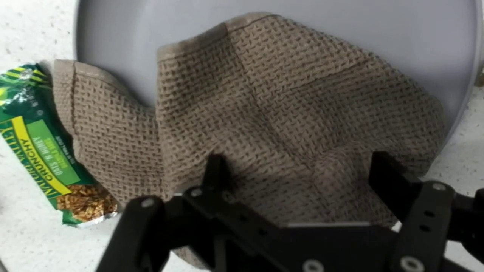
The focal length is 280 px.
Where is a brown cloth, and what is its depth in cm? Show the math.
Pixel: (280, 98)
Edges: (54, 88), (442, 143)
Size in pixels = √((442 - 54)² + (143 - 88)²) = 392 px
Real size ≈ 25.7 cm
Distance from the camera = focal length × real size / size in pixels = 280 × 25.7 / 392 = 18.4 cm
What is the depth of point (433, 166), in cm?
22.4
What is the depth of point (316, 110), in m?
0.170
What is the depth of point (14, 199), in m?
0.250
